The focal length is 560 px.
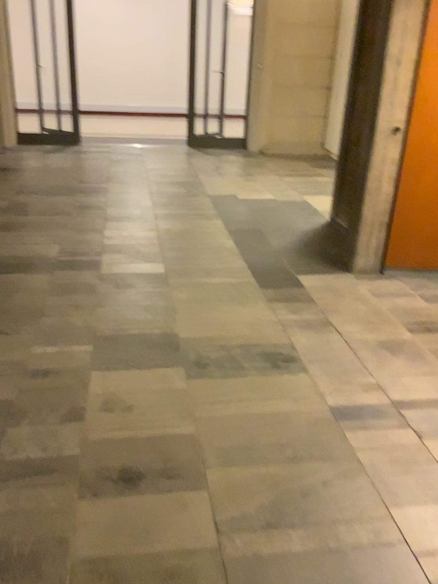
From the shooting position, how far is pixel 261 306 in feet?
11.4

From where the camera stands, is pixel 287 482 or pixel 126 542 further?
pixel 287 482

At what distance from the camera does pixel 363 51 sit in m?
4.65

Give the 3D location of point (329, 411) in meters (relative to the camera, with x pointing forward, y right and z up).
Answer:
(2.49, 0.49, -0.53)

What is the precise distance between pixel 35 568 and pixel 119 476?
44 centimetres

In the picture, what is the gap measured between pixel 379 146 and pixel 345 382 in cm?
176

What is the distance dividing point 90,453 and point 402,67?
2.85m

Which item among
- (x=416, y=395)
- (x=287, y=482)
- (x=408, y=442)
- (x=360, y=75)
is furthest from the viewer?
(x=360, y=75)

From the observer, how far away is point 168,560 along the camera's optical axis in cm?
171

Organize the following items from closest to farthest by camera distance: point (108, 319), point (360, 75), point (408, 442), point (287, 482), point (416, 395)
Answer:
point (287, 482), point (408, 442), point (416, 395), point (108, 319), point (360, 75)

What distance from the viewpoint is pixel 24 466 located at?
2.04 metres

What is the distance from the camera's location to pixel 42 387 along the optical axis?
2.53 m

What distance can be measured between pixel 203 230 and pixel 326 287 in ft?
4.63

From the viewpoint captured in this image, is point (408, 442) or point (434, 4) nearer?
point (408, 442)

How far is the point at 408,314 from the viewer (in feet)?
11.5

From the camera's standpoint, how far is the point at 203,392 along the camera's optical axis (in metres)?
2.56

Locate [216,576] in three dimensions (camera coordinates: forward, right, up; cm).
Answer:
(167, -1, -84)

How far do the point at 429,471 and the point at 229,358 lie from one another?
3.57 ft

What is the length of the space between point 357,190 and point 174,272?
1.83 metres

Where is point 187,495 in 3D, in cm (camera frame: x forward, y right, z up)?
(196, -11, -71)

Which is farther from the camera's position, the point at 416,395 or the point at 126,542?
the point at 416,395

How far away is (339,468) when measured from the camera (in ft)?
7.03

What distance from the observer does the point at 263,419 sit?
7.91 feet
